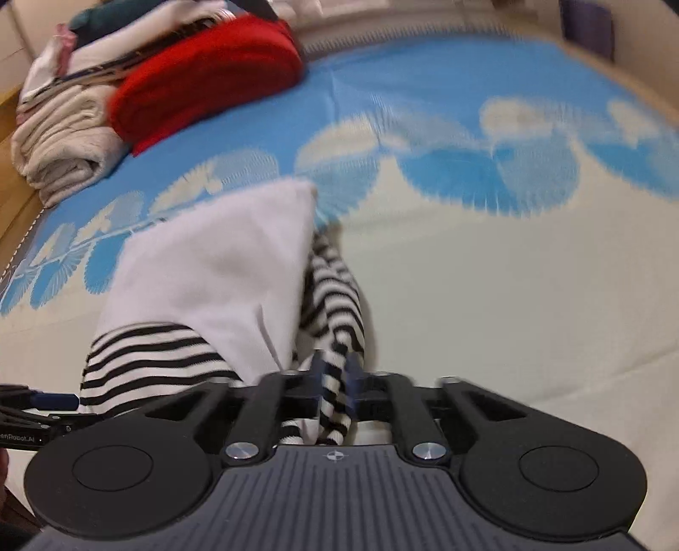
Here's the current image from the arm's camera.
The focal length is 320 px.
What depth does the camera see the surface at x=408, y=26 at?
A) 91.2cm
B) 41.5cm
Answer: A
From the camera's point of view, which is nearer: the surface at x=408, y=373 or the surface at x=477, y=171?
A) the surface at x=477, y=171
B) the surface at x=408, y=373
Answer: B
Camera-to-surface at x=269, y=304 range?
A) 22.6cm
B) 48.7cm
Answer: A
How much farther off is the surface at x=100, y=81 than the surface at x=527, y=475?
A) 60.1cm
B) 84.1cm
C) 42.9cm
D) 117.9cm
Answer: A
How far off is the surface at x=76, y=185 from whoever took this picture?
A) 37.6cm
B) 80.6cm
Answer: B
